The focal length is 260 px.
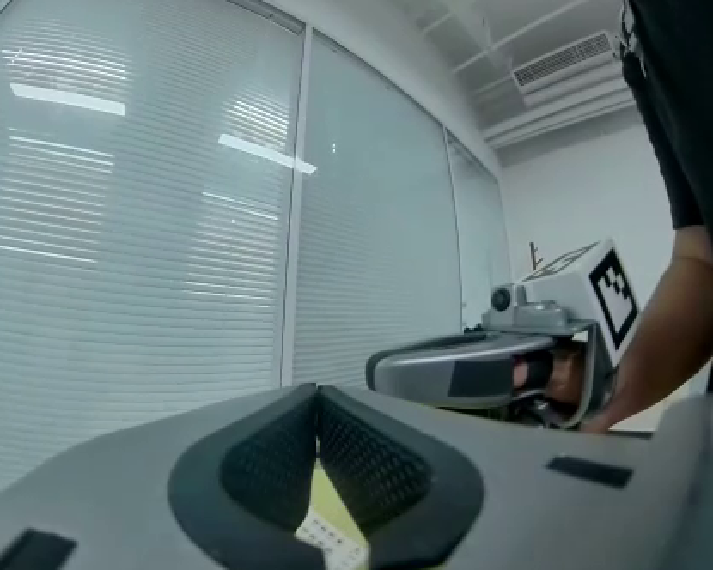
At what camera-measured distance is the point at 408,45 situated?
1465mm

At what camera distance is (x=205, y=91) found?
0.560 m

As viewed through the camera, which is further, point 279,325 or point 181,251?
point 279,325

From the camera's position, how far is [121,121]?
41.0 centimetres

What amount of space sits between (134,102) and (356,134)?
811 mm

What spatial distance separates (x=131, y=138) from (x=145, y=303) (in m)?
0.423

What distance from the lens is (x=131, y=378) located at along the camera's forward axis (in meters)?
0.450

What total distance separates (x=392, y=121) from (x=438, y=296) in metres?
0.909

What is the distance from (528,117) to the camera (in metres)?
1.884

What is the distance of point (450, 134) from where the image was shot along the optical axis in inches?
65.01

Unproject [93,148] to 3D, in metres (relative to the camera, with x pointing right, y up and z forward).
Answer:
(-0.614, 0.316, 0.372)

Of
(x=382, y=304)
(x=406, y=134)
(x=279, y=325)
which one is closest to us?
(x=279, y=325)

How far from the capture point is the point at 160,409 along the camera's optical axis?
49.0cm

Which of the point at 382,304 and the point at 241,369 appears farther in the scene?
the point at 382,304

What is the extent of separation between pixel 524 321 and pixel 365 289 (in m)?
0.767

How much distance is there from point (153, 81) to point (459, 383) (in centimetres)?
91.6

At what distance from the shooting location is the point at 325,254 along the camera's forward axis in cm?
82.2

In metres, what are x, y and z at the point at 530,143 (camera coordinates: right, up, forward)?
(1.839, 1.394, 2.252)

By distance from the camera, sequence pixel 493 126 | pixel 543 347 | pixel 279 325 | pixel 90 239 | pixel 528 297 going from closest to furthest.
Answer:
pixel 543 347, pixel 528 297, pixel 90 239, pixel 279 325, pixel 493 126

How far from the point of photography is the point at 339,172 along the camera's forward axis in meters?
0.891

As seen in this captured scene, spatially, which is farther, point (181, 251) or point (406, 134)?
point (406, 134)

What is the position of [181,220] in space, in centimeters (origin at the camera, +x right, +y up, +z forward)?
(-43.0, 15.5, 53.7)

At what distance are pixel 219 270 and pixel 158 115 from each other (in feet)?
1.517
